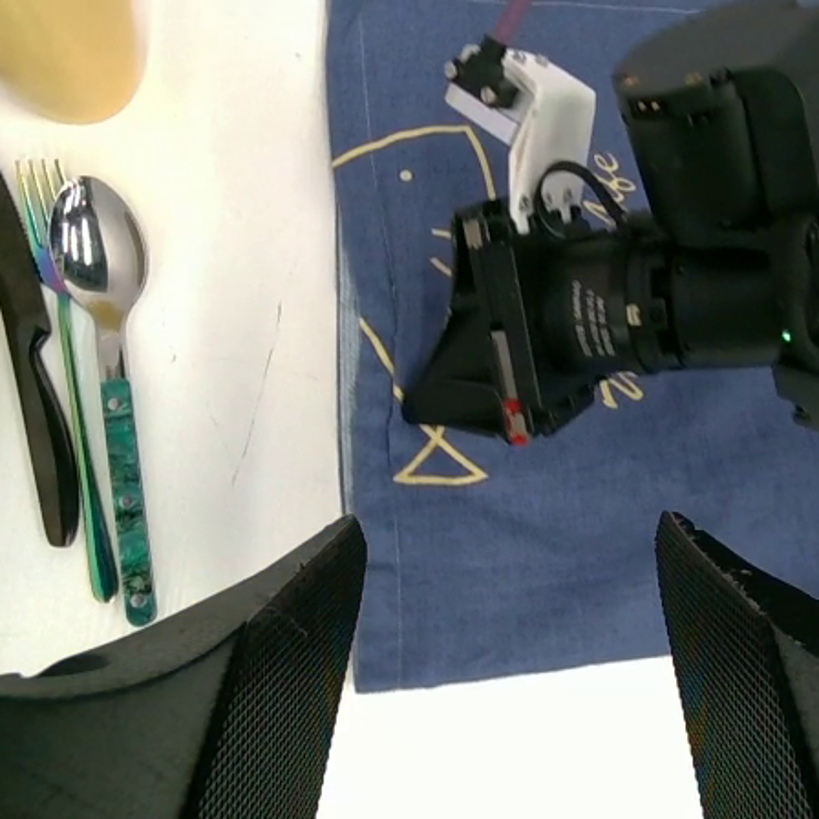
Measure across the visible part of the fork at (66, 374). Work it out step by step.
Real size ~ 21.8 cm
Opposite edges: (38, 163), (97, 598)
Apparent size = sqrt((97 - 38)**2 + (598 - 163)**2) = 439 px
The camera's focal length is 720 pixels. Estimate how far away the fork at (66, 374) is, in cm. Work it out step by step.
Distance = focal length * real size / apparent size = 720 * 21.8 / 439 = 35.8 cm
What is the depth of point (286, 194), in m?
0.38
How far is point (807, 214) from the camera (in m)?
0.20
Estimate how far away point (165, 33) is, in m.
0.38
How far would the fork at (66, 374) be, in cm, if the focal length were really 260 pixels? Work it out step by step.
Distance = focal length * real size / apparent size = 260 * 21.8 / 439 = 12.9 cm
